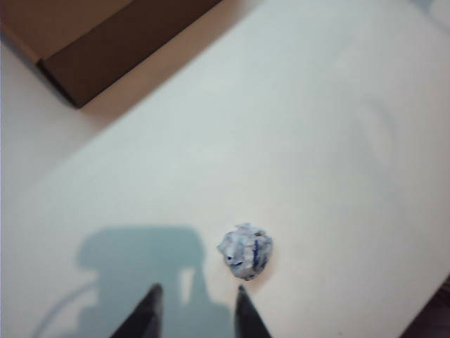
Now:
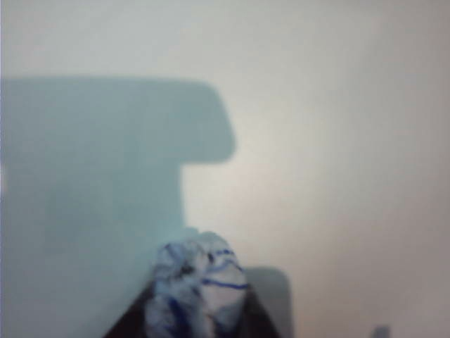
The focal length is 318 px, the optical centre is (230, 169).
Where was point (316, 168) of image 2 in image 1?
[283, 214]
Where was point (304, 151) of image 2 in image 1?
[277, 206]
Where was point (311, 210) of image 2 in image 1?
[283, 232]
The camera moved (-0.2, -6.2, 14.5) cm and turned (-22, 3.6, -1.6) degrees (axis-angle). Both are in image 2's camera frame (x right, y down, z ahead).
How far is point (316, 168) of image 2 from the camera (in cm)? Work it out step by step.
In image 1: (283, 214)
Lens distortion: small
Corrected for the turn = (283, 214) rotated by (22, -3.6, 1.6) degrees = (264, 91)
Parallax in y = 91 - 168 = -77 px
Pixels from centre = 91 - 169 = -78 px
Depth = (focal length × move down - pixels from centre × move ahead) / parallax = (318 × (-6.2) - (-78) × 14.5) / (-77) = (-1971.6 - (-1131)) / (-77) = -840.6 / (-77) = 10.9 cm
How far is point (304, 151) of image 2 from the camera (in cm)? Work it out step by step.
In image 1: (277, 206)
Lens distortion: small
Corrected for the turn = (277, 206) rotated by (22, -3.6, 1.6) degrees = (258, 83)
Parallax in y = 83 - 151 = -68 px
Pixels from centre = 83 - 169 = -86 px
Depth = (focal length × move down - pixels from centre × move ahead) / parallax = (318 × (-6.2) - (-86) × 14.5) / (-68) = (-1971.6 - (-1247)) / (-68) = -724.6 / (-68) = 10.7 cm
